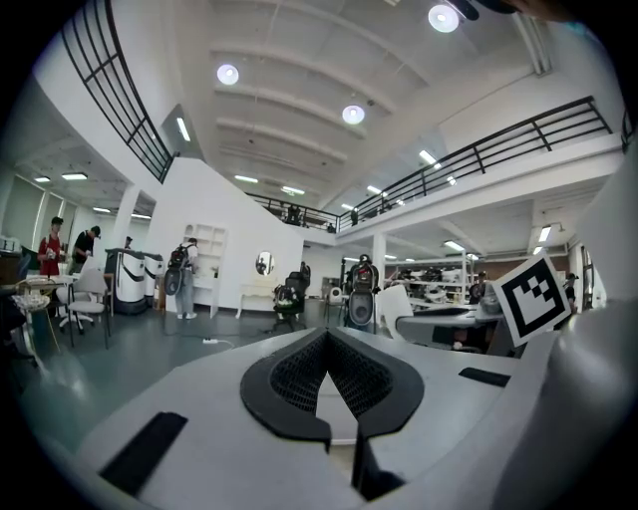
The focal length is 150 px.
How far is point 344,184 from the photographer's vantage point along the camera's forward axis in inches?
227.24

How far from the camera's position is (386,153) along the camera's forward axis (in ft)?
12.374

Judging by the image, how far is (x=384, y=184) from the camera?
650.6 centimetres

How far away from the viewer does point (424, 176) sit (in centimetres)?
266.6

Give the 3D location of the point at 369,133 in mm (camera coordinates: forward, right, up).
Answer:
(4268, 1632, 4193)

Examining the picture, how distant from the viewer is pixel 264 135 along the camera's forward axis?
174.80 inches

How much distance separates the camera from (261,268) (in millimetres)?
3259

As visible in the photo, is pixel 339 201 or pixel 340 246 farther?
pixel 339 201

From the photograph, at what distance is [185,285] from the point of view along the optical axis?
219.7 centimetres

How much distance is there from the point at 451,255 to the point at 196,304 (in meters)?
9.273

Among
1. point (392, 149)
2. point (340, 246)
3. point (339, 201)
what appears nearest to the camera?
point (392, 149)

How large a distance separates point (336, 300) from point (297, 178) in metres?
6.148

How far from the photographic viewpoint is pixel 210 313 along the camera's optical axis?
252.8 cm

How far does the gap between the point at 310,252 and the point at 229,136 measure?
5641 mm

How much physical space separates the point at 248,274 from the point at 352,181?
4754 mm

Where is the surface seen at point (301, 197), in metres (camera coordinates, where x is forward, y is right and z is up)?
(8.227, -1.173, 3.255)

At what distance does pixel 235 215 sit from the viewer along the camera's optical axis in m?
3.043

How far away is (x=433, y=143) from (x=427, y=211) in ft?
12.179

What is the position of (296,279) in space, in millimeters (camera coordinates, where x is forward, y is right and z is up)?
(3095, -534, -519)

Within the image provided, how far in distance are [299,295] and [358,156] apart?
17.025 feet

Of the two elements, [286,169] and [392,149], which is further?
[286,169]

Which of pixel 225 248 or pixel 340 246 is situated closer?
pixel 225 248

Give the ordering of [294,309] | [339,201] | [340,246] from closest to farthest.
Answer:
[294,309] → [340,246] → [339,201]
